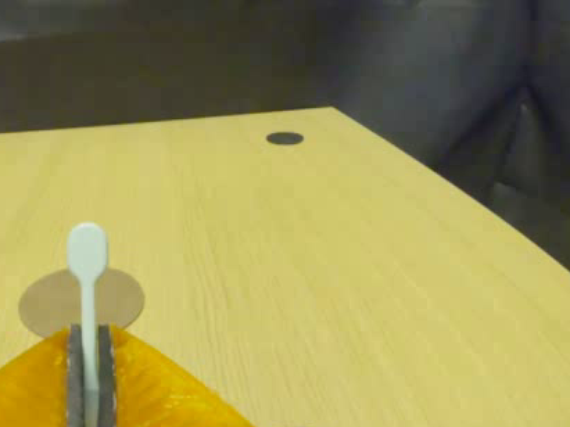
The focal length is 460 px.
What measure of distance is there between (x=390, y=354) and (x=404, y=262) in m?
0.106

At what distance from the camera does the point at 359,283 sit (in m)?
0.329

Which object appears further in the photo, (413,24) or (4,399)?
(413,24)

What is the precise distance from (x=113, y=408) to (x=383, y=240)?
31.5 cm

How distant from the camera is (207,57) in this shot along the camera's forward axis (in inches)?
24.88

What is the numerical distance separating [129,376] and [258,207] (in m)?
0.328

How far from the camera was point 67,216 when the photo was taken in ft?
1.280

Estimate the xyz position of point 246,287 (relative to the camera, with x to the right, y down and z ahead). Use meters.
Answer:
(-0.025, 0.061, 0.321)

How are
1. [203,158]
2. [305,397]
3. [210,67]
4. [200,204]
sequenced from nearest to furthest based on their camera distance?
[305,397] < [200,204] < [203,158] < [210,67]

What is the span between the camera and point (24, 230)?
36.0 centimetres

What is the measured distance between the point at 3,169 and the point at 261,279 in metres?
0.391

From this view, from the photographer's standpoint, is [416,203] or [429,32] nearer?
[416,203]

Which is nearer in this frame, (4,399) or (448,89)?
(4,399)

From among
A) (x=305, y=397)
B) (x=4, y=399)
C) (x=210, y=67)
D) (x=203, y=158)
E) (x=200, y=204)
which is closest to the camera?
(x=4, y=399)

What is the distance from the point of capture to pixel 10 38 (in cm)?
53.4

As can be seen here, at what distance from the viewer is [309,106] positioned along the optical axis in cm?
71.5

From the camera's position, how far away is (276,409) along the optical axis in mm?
225

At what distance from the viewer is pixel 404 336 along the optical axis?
278 mm

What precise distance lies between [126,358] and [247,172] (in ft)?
1.304

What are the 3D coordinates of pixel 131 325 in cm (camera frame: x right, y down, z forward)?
(-9.4, 8.6, 27.3)

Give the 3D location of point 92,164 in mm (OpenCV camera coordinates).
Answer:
(-238, -67, 510)

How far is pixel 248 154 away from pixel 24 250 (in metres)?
0.310

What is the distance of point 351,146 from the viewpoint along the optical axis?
58.1 centimetres
